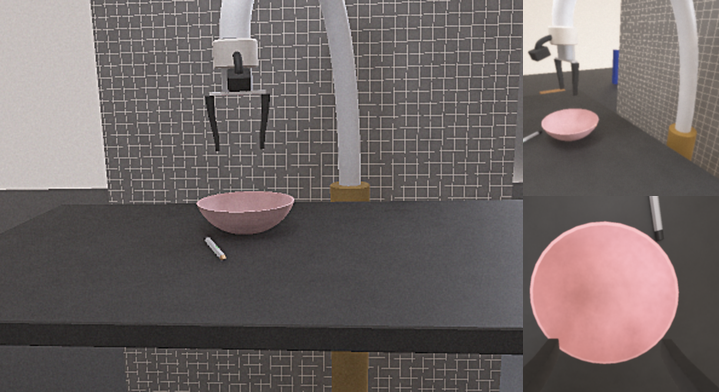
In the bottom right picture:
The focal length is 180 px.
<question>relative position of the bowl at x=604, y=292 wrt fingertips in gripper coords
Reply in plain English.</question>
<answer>The fingertips will meet the bowl at x=604, y=292 after a gripper-frame move of 0.7 cm to the left, 0.3 cm up and 13.7 cm forward.</answer>
